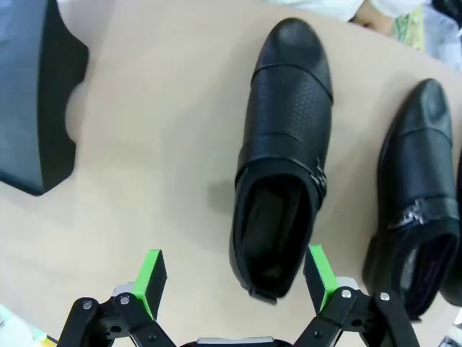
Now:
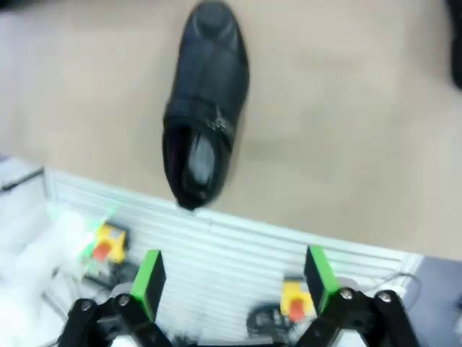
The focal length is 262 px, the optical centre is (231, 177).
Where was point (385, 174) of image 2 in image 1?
out of view
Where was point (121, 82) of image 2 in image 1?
[33, 260]
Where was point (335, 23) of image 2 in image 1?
[220, 242]
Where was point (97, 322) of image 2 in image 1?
on the gripper
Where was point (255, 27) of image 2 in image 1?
[137, 243]
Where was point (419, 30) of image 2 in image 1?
[329, 236]
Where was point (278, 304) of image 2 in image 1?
out of view
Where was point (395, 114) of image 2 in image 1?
[287, 320]
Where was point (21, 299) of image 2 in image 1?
out of view
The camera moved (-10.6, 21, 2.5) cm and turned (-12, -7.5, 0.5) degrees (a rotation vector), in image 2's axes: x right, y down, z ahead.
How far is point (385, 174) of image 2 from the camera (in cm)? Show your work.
Same point in image 1: out of view, so can't triangulate
Estimated depth ≈ 33.8 cm
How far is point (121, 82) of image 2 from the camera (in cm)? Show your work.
Same point in image 1: (33, 260)
Lens distortion: too large to triangulate
Estimated depth ≈ 36.2 cm
